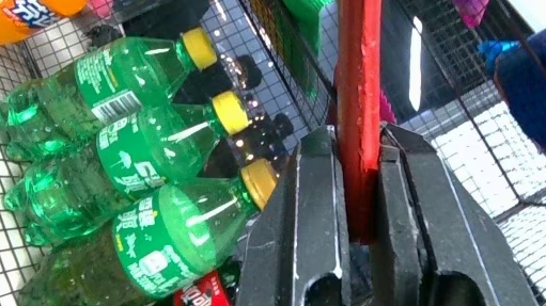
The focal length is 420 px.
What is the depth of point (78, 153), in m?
0.27
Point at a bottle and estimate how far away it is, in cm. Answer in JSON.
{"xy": [160, 145], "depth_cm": 26.3}
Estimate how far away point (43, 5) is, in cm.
30.1
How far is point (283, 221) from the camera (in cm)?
6.7
